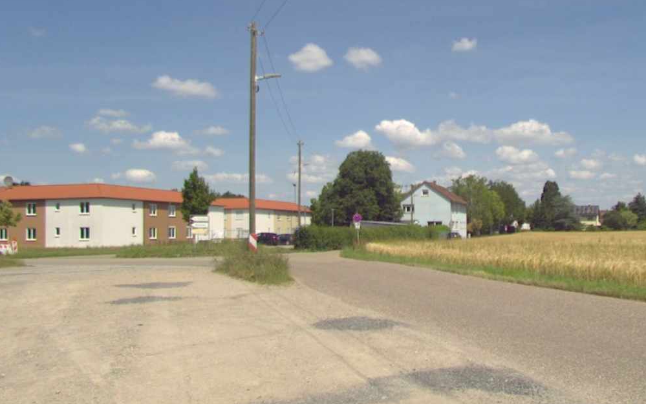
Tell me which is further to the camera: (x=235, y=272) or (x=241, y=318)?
(x=235, y=272)

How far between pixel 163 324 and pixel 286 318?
6.61 ft

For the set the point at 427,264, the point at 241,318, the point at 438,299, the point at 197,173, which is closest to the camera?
the point at 241,318

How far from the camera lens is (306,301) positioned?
44.4 feet

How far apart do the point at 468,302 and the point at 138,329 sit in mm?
5719

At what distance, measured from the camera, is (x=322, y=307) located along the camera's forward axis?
40.4 feet

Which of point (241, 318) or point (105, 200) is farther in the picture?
point (105, 200)

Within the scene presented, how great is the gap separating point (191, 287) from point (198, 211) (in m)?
32.7

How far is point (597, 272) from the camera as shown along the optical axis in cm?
1505

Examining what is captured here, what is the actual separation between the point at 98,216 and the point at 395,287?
2513 inches

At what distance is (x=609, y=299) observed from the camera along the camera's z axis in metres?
11.7

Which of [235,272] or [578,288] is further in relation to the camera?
[235,272]

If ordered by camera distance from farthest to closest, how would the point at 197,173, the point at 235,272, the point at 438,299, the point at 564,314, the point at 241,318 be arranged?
the point at 197,173 → the point at 235,272 → the point at 438,299 → the point at 241,318 → the point at 564,314

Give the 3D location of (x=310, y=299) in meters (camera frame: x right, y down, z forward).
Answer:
(-0.24, 2.03, 13.78)

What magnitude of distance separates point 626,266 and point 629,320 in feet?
19.5

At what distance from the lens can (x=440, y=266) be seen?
22007mm

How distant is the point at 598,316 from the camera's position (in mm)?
9424

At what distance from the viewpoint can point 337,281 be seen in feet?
58.2

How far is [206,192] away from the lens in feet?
170

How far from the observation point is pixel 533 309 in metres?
10.5

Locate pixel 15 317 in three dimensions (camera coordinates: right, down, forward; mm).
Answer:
(-5593, 2077, 12345)

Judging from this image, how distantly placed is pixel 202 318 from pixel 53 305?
456 centimetres

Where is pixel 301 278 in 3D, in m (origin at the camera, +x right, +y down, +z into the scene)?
(-0.60, 2.25, 19.48)
